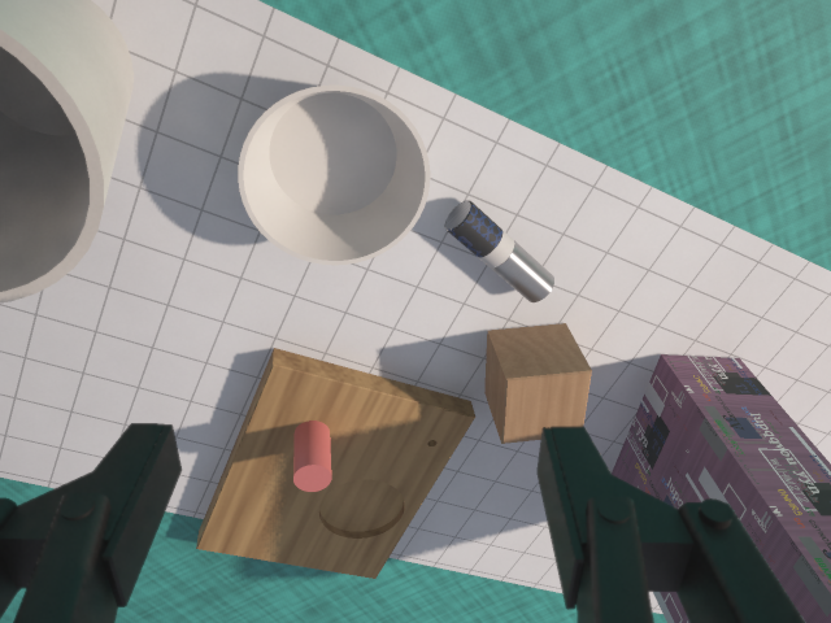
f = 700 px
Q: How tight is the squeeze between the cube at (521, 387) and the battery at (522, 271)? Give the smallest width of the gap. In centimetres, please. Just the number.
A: 1.8
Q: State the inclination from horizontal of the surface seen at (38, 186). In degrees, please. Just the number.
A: 83
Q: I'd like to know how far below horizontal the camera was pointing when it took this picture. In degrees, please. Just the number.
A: 56
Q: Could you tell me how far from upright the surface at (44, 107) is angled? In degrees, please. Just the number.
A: 90
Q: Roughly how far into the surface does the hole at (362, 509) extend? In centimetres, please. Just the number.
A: 0.4
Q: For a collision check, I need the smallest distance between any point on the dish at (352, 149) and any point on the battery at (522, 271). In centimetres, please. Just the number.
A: 2.1
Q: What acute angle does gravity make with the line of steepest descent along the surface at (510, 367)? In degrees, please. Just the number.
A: 0
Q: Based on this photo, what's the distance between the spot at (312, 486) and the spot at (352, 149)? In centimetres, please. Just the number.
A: 13.6
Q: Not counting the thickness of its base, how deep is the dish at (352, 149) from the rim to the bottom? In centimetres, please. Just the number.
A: 2.3
